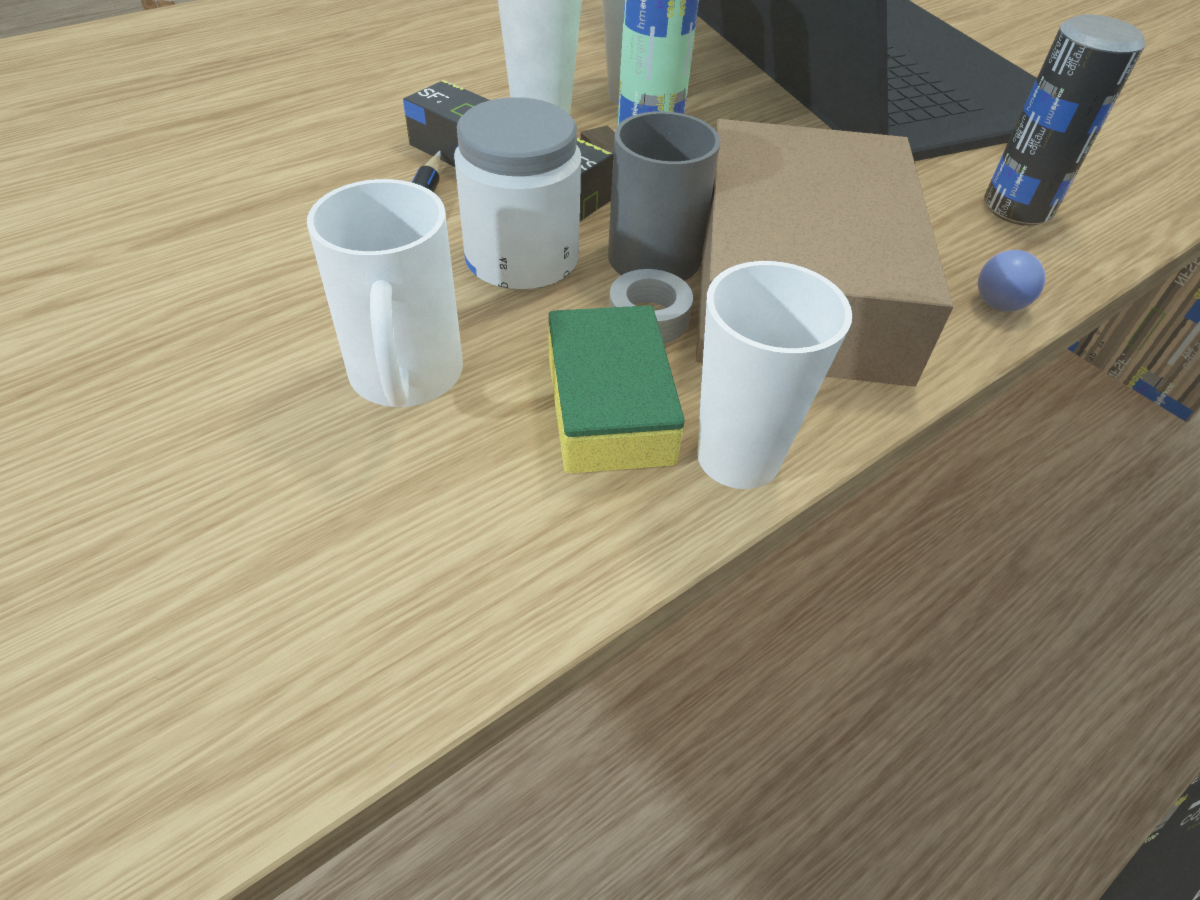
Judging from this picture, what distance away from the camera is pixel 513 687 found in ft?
1.15

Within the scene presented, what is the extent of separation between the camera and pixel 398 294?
40.1 cm

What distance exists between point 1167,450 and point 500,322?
1374 mm

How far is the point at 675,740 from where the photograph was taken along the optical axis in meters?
1.02

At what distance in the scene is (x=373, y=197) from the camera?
1.404ft

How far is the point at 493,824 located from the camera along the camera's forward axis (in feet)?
3.10

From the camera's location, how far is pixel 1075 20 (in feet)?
1.74

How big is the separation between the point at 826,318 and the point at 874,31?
304mm

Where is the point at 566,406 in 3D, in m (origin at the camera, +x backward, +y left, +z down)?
(-0.414, 0.017, -0.022)

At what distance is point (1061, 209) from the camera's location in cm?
62.7

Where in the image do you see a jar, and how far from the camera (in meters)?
[519,192], 0.471 meters

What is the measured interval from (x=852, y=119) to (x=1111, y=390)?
1127mm

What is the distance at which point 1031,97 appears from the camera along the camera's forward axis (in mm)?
561

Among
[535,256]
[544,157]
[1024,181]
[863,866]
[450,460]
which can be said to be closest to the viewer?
[450,460]

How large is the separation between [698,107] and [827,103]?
0.11m

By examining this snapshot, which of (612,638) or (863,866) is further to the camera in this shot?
(863,866)

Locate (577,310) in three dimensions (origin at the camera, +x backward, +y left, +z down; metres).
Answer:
(-0.465, 0.013, -0.081)
